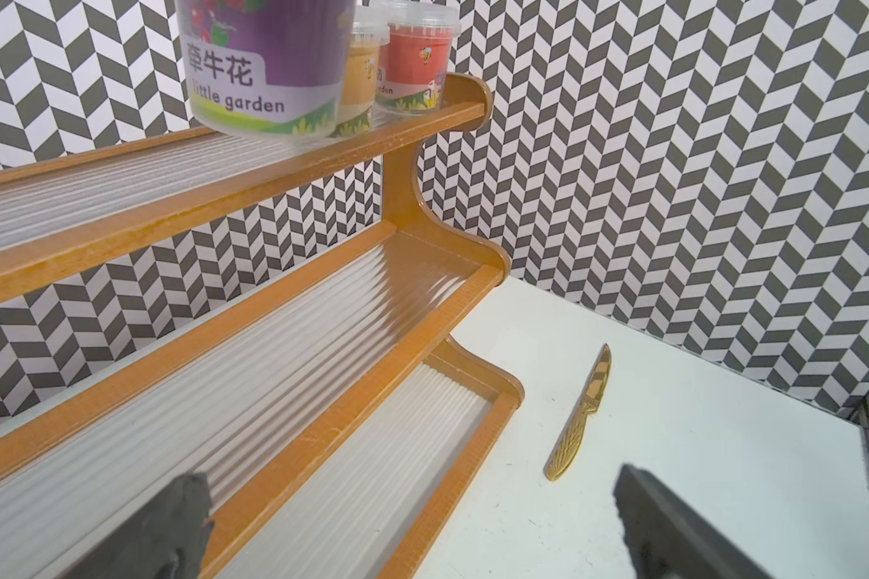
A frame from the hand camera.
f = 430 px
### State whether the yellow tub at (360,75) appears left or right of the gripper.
Relative to the end effector, the yellow tub at (360,75) falls on the left.

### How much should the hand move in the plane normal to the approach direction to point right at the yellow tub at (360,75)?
The alignment correction needed for the yellow tub at (360,75) in gripper coordinates is 1.4 cm left and 5.4 cm up.

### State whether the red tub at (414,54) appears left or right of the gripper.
Relative to the end effector, the red tub at (414,54) falls on the right.

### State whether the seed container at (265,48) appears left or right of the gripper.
Relative to the end effector, the seed container at (265,48) falls on the left.

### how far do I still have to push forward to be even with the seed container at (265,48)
The approach depth from the fingertips to the seed container at (265,48) is about 7.8 cm.

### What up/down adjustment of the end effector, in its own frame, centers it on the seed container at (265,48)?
In the gripper frame, the vertical correction needed to align with the seed container at (265,48) is 7.7 cm up.

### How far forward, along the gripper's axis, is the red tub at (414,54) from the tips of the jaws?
The gripper's remaining advance to be level with the red tub at (414,54) is 24.6 cm.

